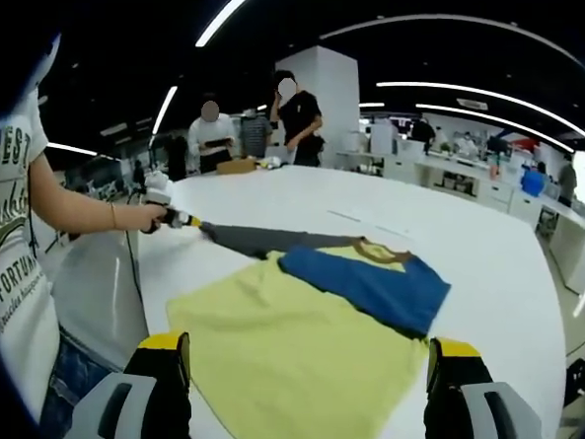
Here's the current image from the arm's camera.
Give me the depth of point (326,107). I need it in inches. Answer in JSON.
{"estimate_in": 108.1}
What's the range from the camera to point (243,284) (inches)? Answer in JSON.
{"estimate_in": 14.0}
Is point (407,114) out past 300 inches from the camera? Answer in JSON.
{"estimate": false}
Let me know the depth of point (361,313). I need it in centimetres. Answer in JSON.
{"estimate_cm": 27.0}
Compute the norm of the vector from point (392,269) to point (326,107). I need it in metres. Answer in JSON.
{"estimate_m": 2.987}
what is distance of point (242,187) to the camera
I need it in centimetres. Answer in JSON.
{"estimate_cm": 106.5}
